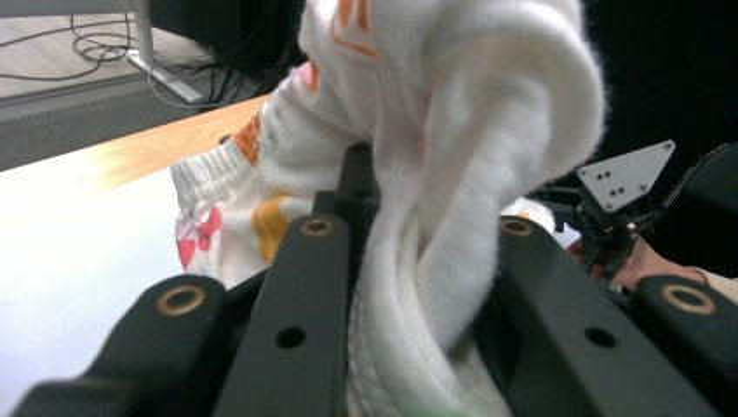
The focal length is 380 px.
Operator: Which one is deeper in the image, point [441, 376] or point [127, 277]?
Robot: point [127, 277]
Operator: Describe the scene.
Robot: A black gripper holds up a piece of white fabric with colourful prints over a white surface with a wooden edge. On the right, a hand is near another black mechanical device with a light metal plate. Cables lie on the floor in the background at the upper left.
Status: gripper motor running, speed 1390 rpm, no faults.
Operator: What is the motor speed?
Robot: 1390 rpm
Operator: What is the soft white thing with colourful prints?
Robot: A piece of fabric, possibly clothing
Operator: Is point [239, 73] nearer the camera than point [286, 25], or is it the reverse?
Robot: point [286, 25]
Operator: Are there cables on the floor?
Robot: Yes, at the upper left.
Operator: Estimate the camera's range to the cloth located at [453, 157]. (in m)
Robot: 0.07 metres
